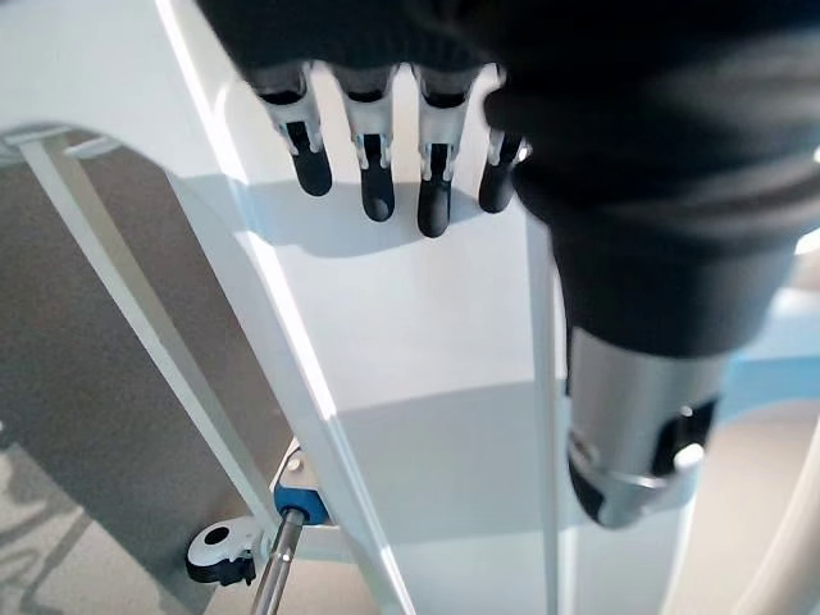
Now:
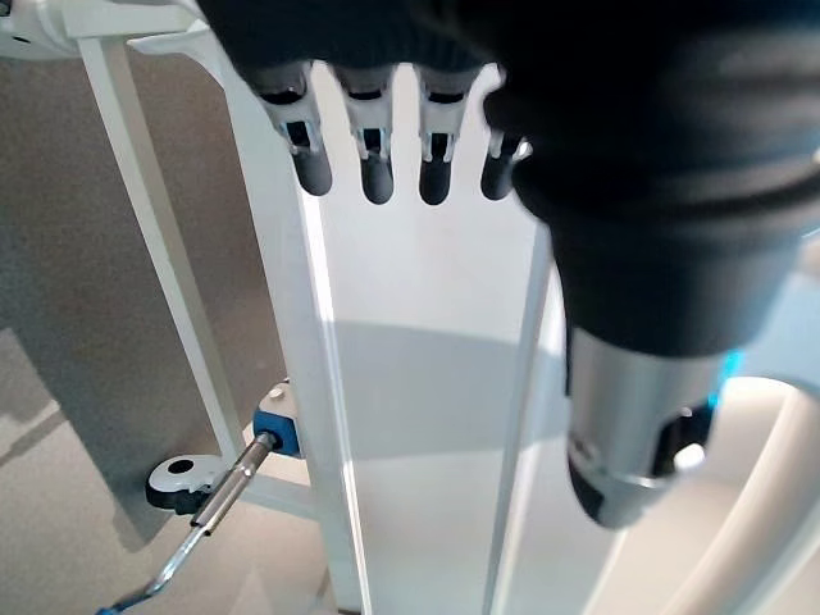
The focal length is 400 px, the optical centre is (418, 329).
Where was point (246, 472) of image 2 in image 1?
[284, 557]
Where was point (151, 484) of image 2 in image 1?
[191, 561]
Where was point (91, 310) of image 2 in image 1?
[94, 403]
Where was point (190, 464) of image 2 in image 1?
[225, 531]
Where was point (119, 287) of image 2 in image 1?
[118, 373]
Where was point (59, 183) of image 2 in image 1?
[35, 285]
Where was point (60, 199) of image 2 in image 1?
[39, 300]
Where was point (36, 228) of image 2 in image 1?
[21, 336]
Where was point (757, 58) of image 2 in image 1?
on the gripper
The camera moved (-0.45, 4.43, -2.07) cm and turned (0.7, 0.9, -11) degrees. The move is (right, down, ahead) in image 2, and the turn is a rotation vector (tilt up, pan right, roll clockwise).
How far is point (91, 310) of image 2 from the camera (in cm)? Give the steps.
Same point in image 1: (94, 403)
Lens distortion: small
With the camera's turn undone = (94, 403) rotated by (-0.7, -0.9, 11) degrees = (74, 344)
Parallax in y = 344 - 310 = 34 px
Pixels from centre = 344 - 329 = 15 px
Depth = (focal length * move down - pixels from centre * move ahead) / parallax = (400 * 4.43 - 15 * (-2.07)) / 34 = (1772 - (-31.05)) / 34 = 1803.05 / 34 = 53.0 cm
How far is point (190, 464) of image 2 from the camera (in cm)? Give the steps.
Same point in image 1: (225, 531)
Lens distortion: small
With the camera's turn undone = (225, 531) rotated by (-0.7, -0.9, 11) degrees = (180, 497)
Parallax in y = 497 - 464 = 33 px
Pixels from centre = 497 - 329 = 168 px
Depth = (focal length * move down - pixels from centre * move ahead) / parallax = (400 * 4.43 - 168 * (-2.07)) / 33 = (1772 - (-347.76)) / 33 = 2119.76 / 33 = 64.2 cm
